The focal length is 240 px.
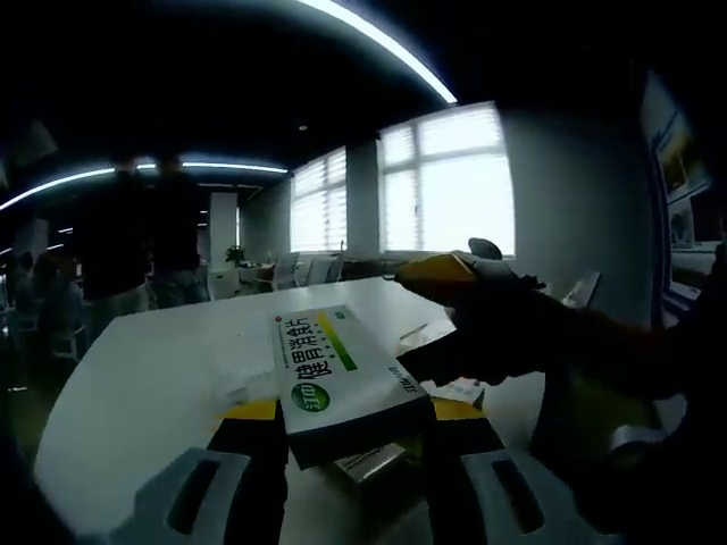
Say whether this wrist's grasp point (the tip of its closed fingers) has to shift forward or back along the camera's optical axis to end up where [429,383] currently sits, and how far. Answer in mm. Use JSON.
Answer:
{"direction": "forward", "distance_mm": 171}

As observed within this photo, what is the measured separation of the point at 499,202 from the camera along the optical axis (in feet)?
6.820

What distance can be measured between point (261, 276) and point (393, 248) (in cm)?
200.5

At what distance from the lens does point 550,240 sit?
67.80 inches

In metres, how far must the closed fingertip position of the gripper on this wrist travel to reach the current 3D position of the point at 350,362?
0.011

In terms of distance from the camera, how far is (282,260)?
10.522 ft

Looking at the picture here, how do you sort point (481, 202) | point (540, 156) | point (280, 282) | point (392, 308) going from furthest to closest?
point (280, 282), point (481, 202), point (540, 156), point (392, 308)

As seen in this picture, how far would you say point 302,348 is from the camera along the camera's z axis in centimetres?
13.9

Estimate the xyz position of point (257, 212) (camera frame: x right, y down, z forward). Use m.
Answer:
(-2.863, -2.127, 6.056)

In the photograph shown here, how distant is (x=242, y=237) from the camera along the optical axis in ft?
20.011

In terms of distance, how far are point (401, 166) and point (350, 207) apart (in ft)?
3.665

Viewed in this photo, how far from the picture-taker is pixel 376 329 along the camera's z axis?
619mm

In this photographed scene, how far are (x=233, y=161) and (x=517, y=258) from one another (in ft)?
16.516

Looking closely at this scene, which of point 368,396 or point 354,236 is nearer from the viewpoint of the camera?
point 368,396

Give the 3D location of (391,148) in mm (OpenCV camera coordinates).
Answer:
(453, -2022, 3007)

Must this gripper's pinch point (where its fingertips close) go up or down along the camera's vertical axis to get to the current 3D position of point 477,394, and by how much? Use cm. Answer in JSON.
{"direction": "down", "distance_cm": 8.1}

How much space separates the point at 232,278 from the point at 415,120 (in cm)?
355.1

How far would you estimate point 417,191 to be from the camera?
2820 millimetres

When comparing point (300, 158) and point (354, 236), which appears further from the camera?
point (300, 158)

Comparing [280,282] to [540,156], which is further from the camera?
[280,282]

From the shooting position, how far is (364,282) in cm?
151.3

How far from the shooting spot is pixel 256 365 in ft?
1.361

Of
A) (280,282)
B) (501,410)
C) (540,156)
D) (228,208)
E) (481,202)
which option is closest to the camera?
(501,410)

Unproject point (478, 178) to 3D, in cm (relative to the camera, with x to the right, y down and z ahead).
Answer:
(129.9, -120.3, 219.1)

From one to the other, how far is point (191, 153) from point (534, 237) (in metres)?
5.317

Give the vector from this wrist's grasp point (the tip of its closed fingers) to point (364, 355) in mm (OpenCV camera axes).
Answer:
(5, -13, 5)

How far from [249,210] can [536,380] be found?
24.141ft
